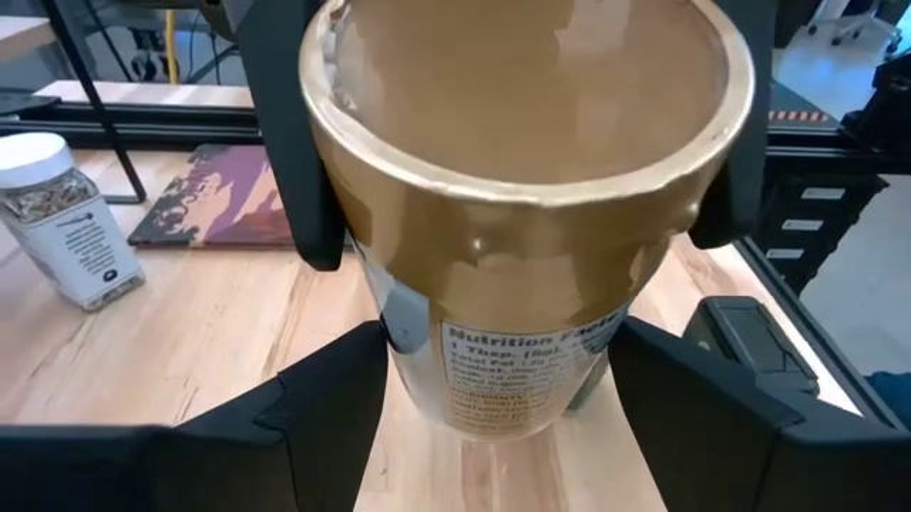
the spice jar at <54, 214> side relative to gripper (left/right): left
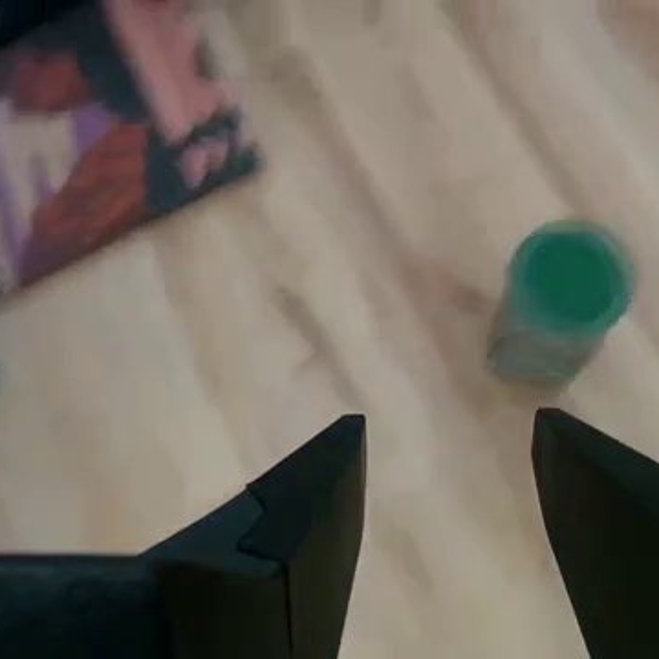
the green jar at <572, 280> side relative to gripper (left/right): right
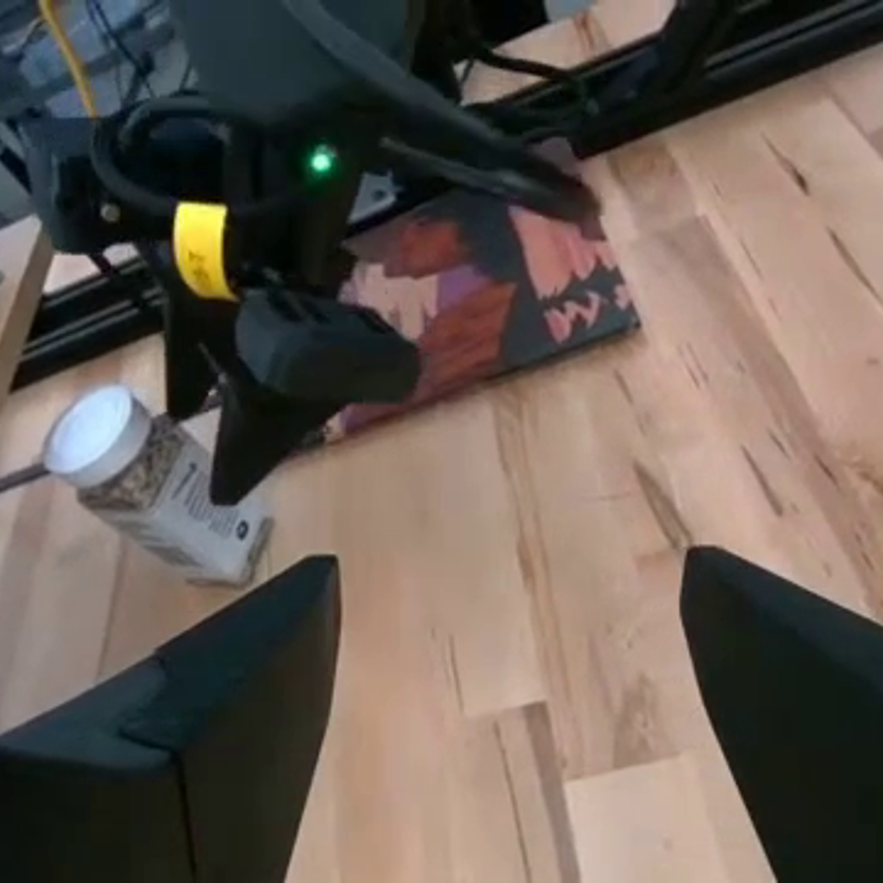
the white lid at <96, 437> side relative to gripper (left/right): left
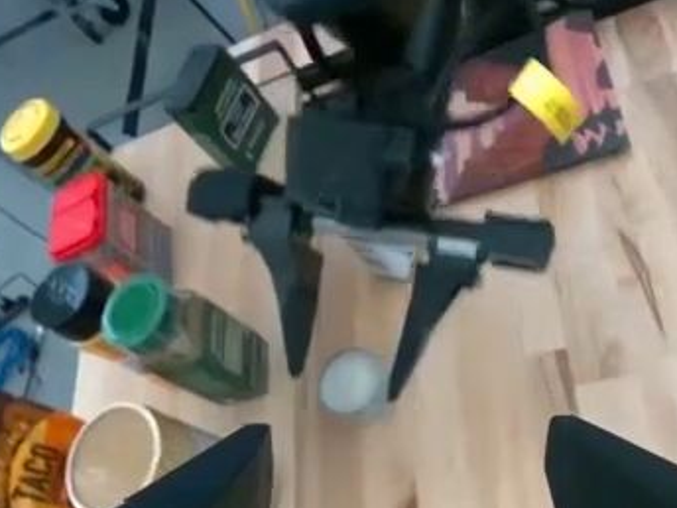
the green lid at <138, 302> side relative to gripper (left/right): left
